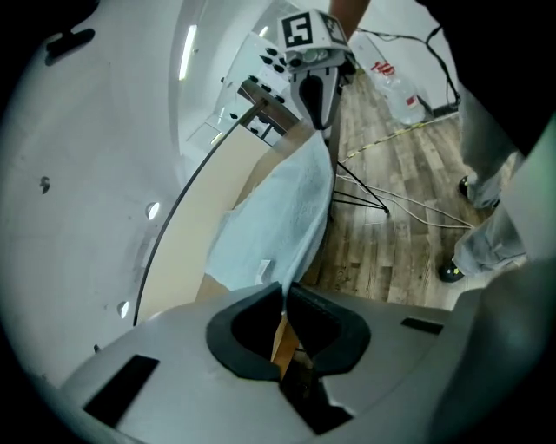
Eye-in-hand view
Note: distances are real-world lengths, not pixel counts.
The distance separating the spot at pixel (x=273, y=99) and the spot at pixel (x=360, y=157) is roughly 102 cm.
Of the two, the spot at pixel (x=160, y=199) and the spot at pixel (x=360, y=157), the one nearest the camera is the spot at pixel (x=360, y=157).
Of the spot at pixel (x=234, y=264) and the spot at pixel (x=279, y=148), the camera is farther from the spot at pixel (x=279, y=148).
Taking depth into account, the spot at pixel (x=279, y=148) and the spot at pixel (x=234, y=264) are 47 cm apart.
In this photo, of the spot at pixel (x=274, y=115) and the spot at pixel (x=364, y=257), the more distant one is the spot at pixel (x=274, y=115).
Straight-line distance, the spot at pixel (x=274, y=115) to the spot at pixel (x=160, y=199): 480 cm.
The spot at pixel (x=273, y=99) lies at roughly 102 cm from the camera.
